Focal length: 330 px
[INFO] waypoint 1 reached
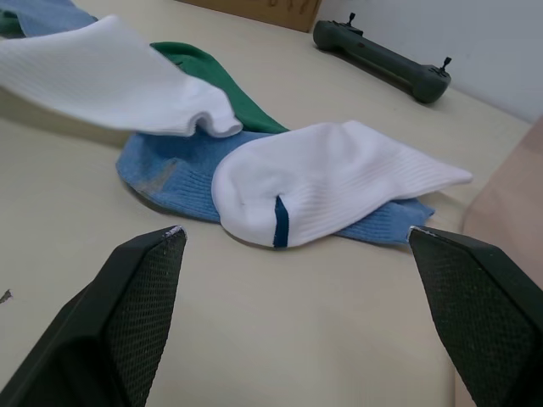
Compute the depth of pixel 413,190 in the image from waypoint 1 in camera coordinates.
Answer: That's 9.5 inches.
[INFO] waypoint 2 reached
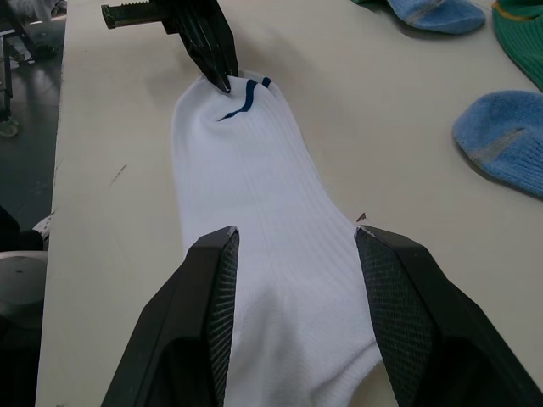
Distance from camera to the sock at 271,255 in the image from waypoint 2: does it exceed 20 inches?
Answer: no
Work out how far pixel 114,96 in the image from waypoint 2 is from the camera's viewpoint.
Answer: The camera is 10.6 inches from pixel 114,96 in the image from waypoint 2.
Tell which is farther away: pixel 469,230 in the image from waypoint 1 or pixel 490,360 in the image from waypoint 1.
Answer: That would be pixel 469,230 in the image from waypoint 1.
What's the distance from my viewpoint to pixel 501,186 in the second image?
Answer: The depth is 7.7 inches.
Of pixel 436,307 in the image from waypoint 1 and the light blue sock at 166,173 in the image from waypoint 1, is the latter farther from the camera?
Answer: yes
